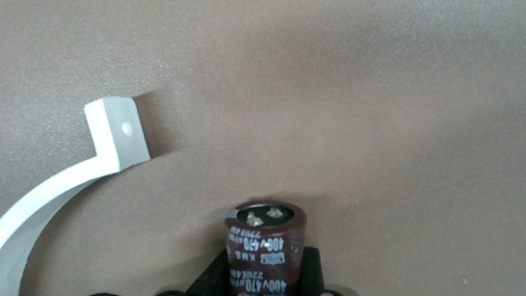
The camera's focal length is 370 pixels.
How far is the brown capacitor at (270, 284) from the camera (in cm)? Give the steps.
Actual size: about 2.4 cm
Endpoints: (230, 284), (300, 284)
Size in the image = 300 - 230 = 70 px
Distance from the camera = focal length * actual size / size in the image = 370 * 2.4 / 70 = 12.7 cm
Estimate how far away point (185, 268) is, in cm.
15.7
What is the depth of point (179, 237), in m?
0.155
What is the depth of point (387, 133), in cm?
15.0
